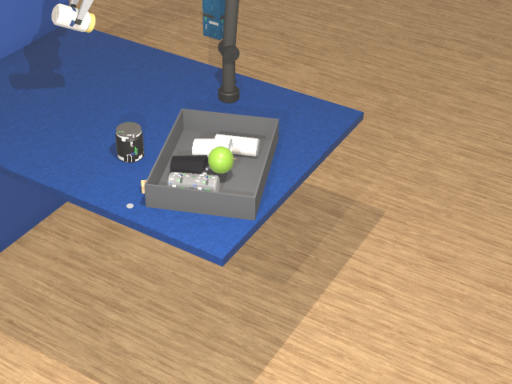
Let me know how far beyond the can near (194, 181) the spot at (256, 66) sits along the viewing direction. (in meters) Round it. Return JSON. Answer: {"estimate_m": 2.3}
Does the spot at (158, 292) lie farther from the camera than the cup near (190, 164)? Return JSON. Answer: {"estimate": true}
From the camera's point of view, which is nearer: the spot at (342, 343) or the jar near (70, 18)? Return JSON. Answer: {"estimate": "jar near (70, 18)"}
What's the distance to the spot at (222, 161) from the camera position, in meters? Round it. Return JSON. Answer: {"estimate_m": 2.3}
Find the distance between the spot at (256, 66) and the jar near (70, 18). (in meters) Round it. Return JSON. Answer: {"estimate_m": 2.2}
